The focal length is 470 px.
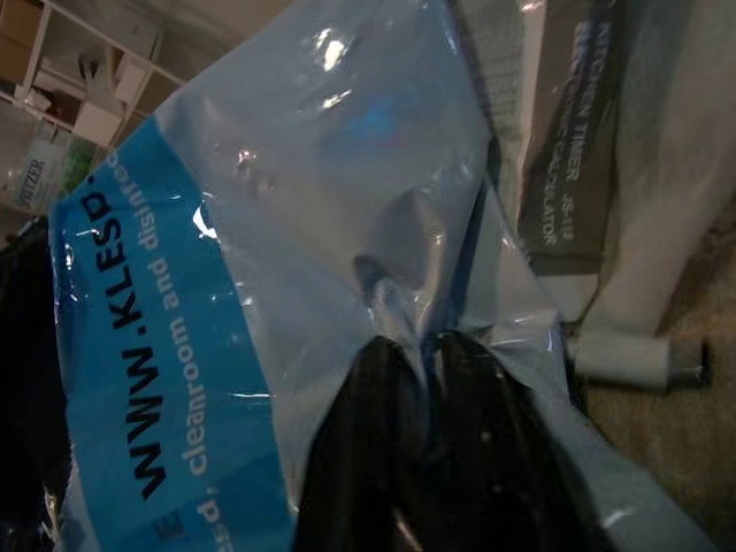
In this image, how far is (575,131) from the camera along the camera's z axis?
0.093m

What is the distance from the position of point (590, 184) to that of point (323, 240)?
0.060 m

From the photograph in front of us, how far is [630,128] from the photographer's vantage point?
0.300 ft

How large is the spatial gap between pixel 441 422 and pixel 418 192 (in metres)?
0.051

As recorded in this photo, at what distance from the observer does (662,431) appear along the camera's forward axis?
85 millimetres

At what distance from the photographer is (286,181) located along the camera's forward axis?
118mm

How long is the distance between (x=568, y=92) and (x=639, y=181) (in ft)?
0.075

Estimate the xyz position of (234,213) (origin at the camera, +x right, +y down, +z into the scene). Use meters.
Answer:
(-0.037, -0.016, 0.124)

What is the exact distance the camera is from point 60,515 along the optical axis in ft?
0.372

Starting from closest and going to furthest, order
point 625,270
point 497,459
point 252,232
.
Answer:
point 497,459
point 625,270
point 252,232

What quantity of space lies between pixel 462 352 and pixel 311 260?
0.047 meters

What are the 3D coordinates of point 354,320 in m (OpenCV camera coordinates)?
(-0.004, 0.011, 0.108)

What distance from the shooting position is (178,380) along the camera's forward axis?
4.62 inches

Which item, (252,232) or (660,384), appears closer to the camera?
(660,384)

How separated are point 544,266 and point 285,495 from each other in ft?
0.249

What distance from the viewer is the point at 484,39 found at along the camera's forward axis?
0.335 feet

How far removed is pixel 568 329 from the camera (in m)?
0.100

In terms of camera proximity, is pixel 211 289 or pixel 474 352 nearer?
pixel 474 352

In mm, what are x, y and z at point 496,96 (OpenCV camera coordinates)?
(27, -39, 102)

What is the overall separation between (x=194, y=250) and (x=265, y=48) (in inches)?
2.30

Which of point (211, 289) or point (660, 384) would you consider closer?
point (660, 384)

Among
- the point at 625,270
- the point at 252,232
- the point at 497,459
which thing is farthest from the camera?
the point at 252,232

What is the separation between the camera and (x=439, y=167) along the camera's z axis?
0.106 metres
